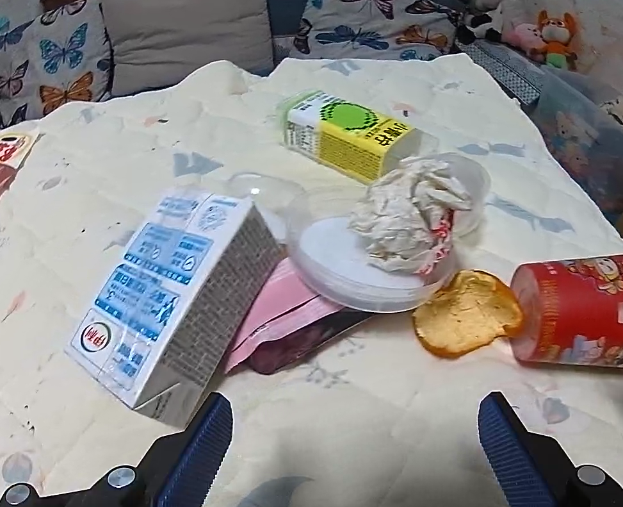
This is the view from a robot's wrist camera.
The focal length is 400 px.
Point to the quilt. column 353, row 501
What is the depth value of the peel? Estimated at 0.209 m.
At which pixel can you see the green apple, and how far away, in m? No green apple in view, so I can't say.
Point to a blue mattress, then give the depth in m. I can't see the blue mattress here.
